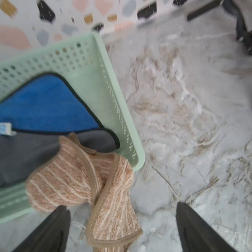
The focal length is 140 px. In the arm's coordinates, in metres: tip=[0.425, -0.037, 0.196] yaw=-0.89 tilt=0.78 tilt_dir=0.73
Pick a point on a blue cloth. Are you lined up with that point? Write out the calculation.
Blue cloth: at (41, 104)
Going straight down, the gripper lands at: (127, 193)
Error right in the image ≈ -0.182 m
Error up in the image ≈ 0.159 m
Image right, in the arm's axes = (cos(yaw), sin(yaw)) = (cos(-0.89), sin(-0.89)) = (0.629, -0.777)
Image up, in the arm's axes = (-sin(yaw), cos(yaw)) = (0.777, 0.629)
Move = error right × image right + error up × image up = -0.182 × (0.629, -0.777) + 0.159 × (0.777, 0.629) = (0.009, 0.241) m
New position = tip + move = (0.425, -0.037) + (0.009, 0.241) = (0.434, 0.204) m
Length of the move = √(0.009² + 0.241²) = 0.241 m
Lined up (within 0.02 m)? 0.241 ≥ 0.02, so no
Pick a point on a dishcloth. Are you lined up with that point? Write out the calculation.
Dishcloth: at (98, 178)
Going straight down, the gripper lands at: (127, 193)
Error right in the image ≈ -0.037 m
Error up in the image ≈ 0.018 m
Image right, in the arm's axes = (cos(yaw), sin(yaw)) = (cos(-0.89), sin(-0.89)) = (0.629, -0.777)
Image up, in the arm's axes = (-sin(yaw), cos(yaw)) = (0.777, 0.629)
Move = error right × image right + error up × image up = -0.037 × (0.629, -0.777) + 0.018 × (0.777, 0.629) = (-0.009, 0.040) m
New position = tip + move = (0.425, -0.037) + (-0.009, 0.040) = (0.416, 0.003) m
Length of the move = √((-0.009)² + 0.040²) = 0.041 m
Lined up (within 0.02 m)? 0.041 ≥ 0.02, so no
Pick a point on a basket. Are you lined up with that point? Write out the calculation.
Basket: at (120, 104)
Going straight down, the gripper lands at: (127, 193)
Error right in the image ≈ -0.009 m
Error up in the image ≈ 0.122 m
Image right, in the arm's axes = (cos(yaw), sin(yaw)) = (cos(-0.89), sin(-0.89)) = (0.629, -0.777)
Image up, in the arm's axes = (-sin(yaw), cos(yaw)) = (0.777, 0.629)
Move = error right × image right + error up × image up = -0.009 × (0.629, -0.777) + 0.122 × (0.777, 0.629) = (0.089, 0.084) m
New position = tip + move = (0.425, -0.037) + (0.089, 0.084) = (0.514, 0.047) m
Length of the move = √(0.089² + 0.084²) = 0.122 m
Lined up (within 0.02 m)? 0.122 ≥ 0.02, so no
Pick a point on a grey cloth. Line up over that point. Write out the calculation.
Grey cloth: at (7, 157)
Going straight down, the gripper lands at: (127, 193)
Error right in the image ≈ -0.231 m
Error up in the image ≈ 0.055 m
Image right, in the arm's axes = (cos(yaw), sin(yaw)) = (cos(-0.89), sin(-0.89)) = (0.629, -0.777)
Image up, in the arm's axes = (-sin(yaw), cos(yaw)) = (0.777, 0.629)
Move = error right × image right + error up × image up = -0.231 × (0.629, -0.777) + 0.055 × (0.777, 0.629) = (-0.103, 0.214) m
New position = tip + move = (0.425, -0.037) + (-0.103, 0.214) = (0.322, 0.177) m
Length of the move = √((-0.103)² + 0.214²) = 0.237 m
Already lined up (within 0.02 m)? 0.237 ≥ 0.02, so no
